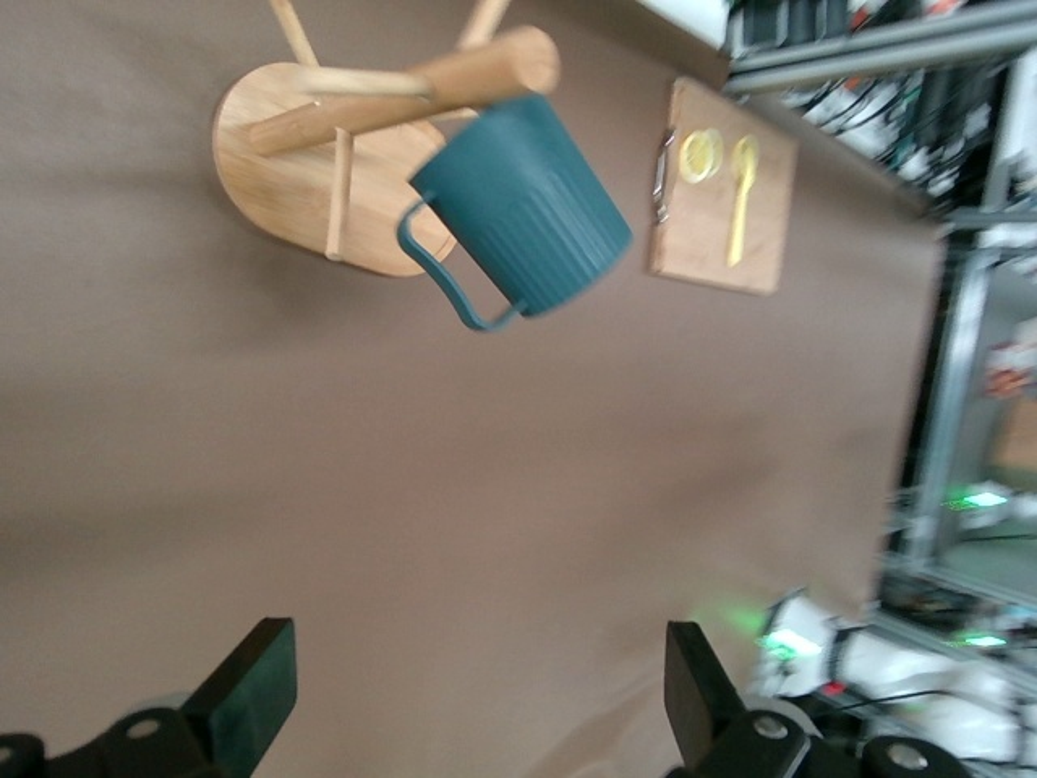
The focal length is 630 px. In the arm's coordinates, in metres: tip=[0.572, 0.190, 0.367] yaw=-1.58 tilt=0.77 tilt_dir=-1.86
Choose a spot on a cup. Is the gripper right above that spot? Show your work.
Cup: pixel (512, 187)
Where the gripper would land: (136, 383)
Gap right in the picture ~ 0.122 m
Gap up in the picture ~ 0.118 m
Picture right, in the arm's axes = (cos(yaw), sin(yaw)) = (cos(-1.58), sin(-1.58)) = (-0.009, -1.000)
Picture up, in the arm's axes = (-sin(yaw), cos(yaw)) = (1.000, -0.009)
Move = gap right * picture right + gap up * picture up = 0.122 * (-0.009, -1.000) + 0.118 * (1.000, -0.009) = (0.117, -0.123) m
Goal = tip + move = (0.572, 0.190) + (0.117, -0.123) = (0.689, 0.067) m
Length of the move = sqrt(0.117**2 + (-0.123)**2) = 0.170 m
Lined up (within 0.02 m)? 0.170 >= 0.02, so no
